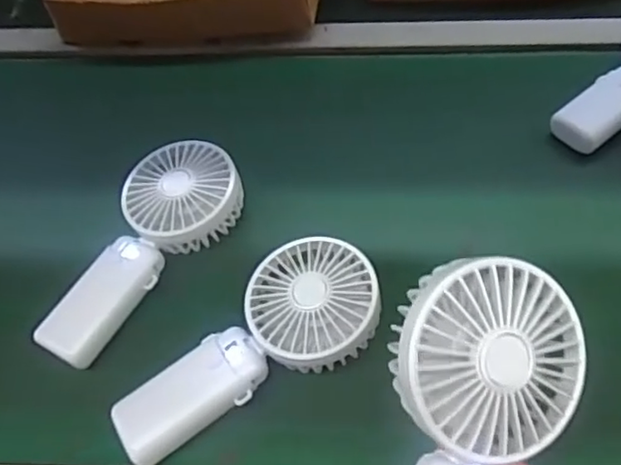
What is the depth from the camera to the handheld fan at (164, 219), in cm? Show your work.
Edges: (38, 344), (228, 154)
Physical span across the view ≈ 20.5 cm
Span in the image = √((228 − 38)² + (344 − 154)²) = 269 px
Focal length ≈ 620 px
Distance from the camera = focal length × physical span / span in the image = 620 × 20.5 / 269 = 47.2 cm
